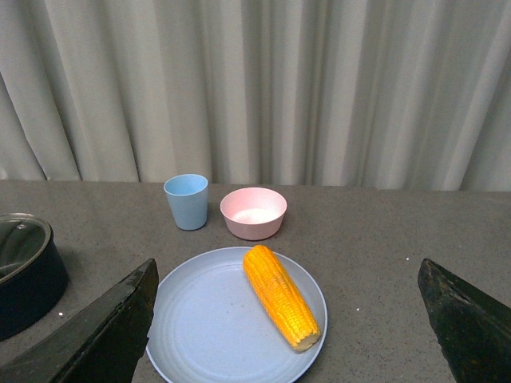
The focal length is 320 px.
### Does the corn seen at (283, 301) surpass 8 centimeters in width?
No

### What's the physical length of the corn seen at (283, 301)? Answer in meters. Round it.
0.15 meters

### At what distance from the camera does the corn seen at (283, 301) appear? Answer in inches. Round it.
15 inches

